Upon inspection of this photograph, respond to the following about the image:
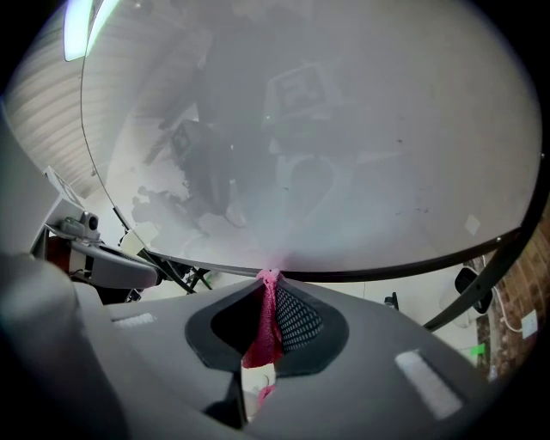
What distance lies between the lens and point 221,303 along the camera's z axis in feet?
0.210
